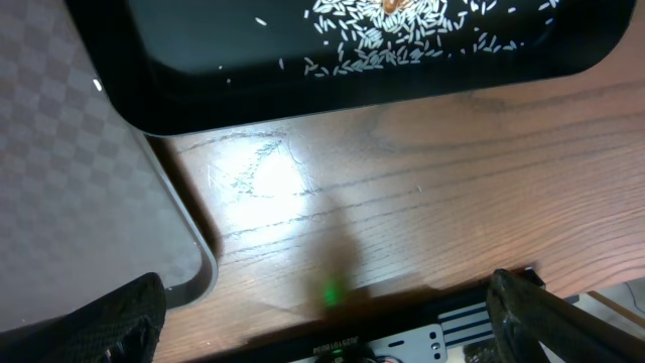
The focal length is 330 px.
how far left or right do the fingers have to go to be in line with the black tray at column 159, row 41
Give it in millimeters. Left 94 millimeters
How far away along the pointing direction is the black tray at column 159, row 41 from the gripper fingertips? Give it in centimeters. Approx. 13.2 centimeters
